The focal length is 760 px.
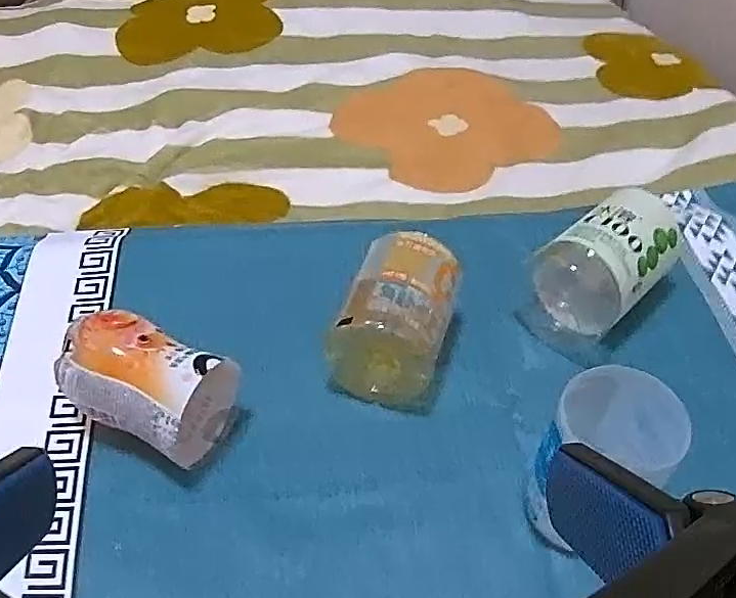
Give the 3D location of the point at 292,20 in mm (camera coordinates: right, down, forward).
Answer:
(-113, -433, 1133)

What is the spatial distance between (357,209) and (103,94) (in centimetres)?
44.7

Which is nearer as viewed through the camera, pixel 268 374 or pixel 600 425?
pixel 600 425

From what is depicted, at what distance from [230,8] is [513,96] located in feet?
1.574

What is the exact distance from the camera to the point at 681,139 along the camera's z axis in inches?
36.59

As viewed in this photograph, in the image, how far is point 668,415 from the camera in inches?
12.78

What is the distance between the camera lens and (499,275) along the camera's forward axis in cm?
49.6

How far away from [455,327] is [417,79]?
26.29 inches

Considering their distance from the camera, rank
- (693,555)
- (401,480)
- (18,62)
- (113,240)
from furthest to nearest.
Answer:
(18,62) → (113,240) → (401,480) → (693,555)

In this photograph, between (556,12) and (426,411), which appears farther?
(556,12)

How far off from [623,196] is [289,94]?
637 mm

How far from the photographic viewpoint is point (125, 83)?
103.3cm

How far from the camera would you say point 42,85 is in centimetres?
103.4

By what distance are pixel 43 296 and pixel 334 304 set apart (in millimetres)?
189

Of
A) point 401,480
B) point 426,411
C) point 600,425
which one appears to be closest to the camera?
point 600,425

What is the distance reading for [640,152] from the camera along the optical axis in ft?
3.022

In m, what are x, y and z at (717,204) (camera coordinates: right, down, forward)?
(0.284, -0.074, 0.571)

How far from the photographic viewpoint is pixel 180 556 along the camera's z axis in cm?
34.3

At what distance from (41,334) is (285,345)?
5.99 inches

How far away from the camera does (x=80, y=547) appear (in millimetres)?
342

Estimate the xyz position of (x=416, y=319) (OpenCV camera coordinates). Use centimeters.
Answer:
(2.4, 1.0, 38.9)

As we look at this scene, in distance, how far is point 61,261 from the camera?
0.489 m

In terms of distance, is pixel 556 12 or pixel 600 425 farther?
pixel 556 12
